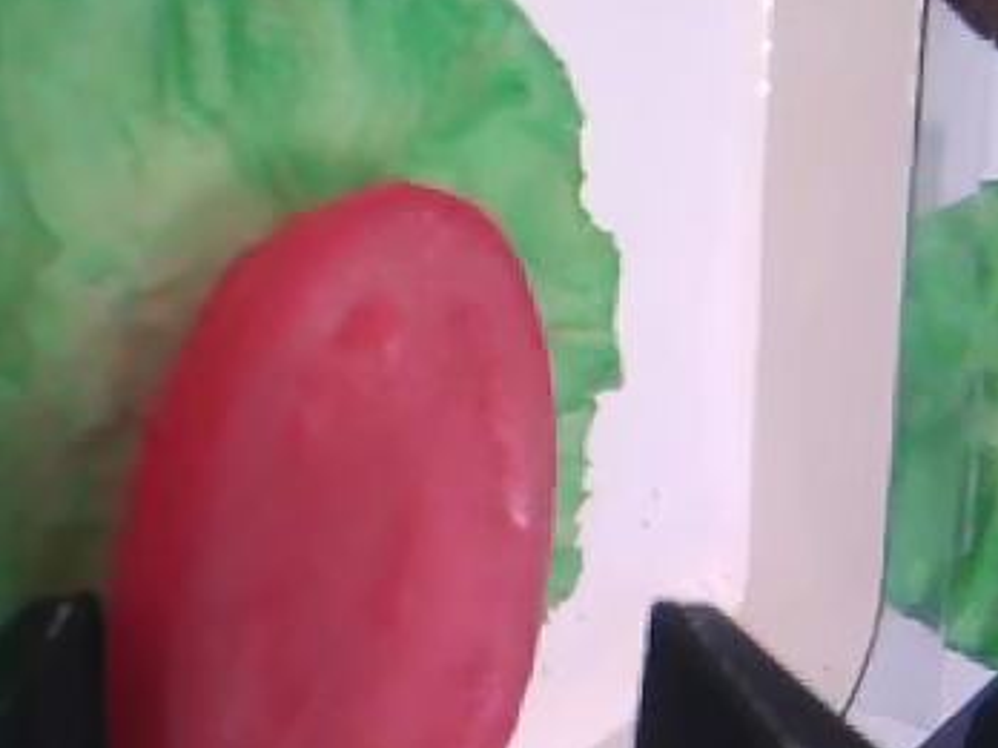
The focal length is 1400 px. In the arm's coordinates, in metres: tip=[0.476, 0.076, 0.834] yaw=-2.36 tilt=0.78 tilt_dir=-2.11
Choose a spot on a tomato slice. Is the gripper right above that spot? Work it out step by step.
Tomato slice: at (342, 571)
Going straight down, the gripper lands at: (318, 629)
Offset right in the picture ≈ 0.004 m
Offset up in the picture ≈ 0.004 m
Picture right, in the arm's axes = (cos(yaw), sin(yaw)) = (cos(-2.36), sin(-2.36)) = (-0.710, -0.704)
Picture up, in the arm's axes = (-sin(yaw), cos(yaw)) = (0.704, -0.710)
Move = offset right * picture right + offset up * picture up = 0.004 * (-0.710, -0.704) + 0.004 * (0.704, -0.710) = (0.000, -0.006) m
Target = tip + move = (0.476, 0.076) + (0.000, -0.006) = (0.476, 0.070) m
Distance to move = sqrt(0.000^2 + (-0.006)^2) = 0.006 m
Lined up (within 0.02 m)? 0.006 < 0.02, so yes
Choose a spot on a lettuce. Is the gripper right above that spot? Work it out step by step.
Lettuce: at (24, 256)
Going straight down, the gripper lands at: (318, 629)
Offset right in the picture ≈ -0.013 m
Offset up in the picture ≈ 0.032 m
Picture right, in the arm's axes = (cos(yaw), sin(yaw)) = (cos(-2.36), sin(-2.36)) = (-0.710, -0.704)
Picture up, in the arm's axes = (-sin(yaw), cos(yaw)) = (0.704, -0.710)
Move = offset right * picture right + offset up * picture up = -0.013 * (-0.710, -0.704) + 0.032 * (0.704, -0.710) = (0.032, -0.014) m
Target = tip + move = (0.476, 0.076) + (0.032, -0.014) = (0.508, 0.062) m
Distance to move = sqrt(0.032^2 + (-0.014)^2) = 0.035 m
Lined up (within 0.02 m)? 0.035 >= 0.02, so no
